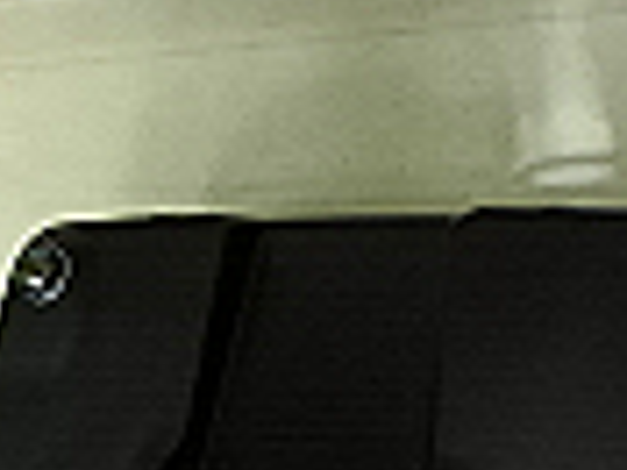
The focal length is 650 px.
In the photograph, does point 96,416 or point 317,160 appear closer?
point 96,416

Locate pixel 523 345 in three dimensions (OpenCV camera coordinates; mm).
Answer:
(140, 74, 419)

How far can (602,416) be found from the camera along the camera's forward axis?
388 mm

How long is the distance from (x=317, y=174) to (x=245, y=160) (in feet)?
0.36

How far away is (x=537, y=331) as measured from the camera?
16.48 inches

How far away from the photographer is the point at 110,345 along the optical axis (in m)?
0.55

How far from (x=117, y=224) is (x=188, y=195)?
323mm

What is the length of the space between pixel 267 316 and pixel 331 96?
0.42 m

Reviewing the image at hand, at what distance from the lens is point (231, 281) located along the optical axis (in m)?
0.54

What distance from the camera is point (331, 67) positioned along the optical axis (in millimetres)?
883

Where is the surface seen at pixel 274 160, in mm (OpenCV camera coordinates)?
(-51, -101, 880)

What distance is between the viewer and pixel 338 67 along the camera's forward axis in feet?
2.89

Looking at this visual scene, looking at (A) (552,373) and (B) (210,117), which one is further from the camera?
(B) (210,117)

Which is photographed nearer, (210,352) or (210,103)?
(210,352)

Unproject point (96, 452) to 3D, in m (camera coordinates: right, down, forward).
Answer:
(-0.167, 0.169, 0.513)

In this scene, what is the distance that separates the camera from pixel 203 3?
1.00 metres

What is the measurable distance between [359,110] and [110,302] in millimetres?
432

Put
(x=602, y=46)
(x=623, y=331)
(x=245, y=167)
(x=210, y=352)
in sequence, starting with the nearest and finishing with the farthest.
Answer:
(x=623, y=331) < (x=210, y=352) < (x=602, y=46) < (x=245, y=167)

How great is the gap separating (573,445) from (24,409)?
43.8 centimetres

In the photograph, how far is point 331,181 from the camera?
0.84 meters

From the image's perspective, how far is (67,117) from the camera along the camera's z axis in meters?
1.04

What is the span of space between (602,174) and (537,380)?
395mm

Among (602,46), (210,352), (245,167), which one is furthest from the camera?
(245,167)
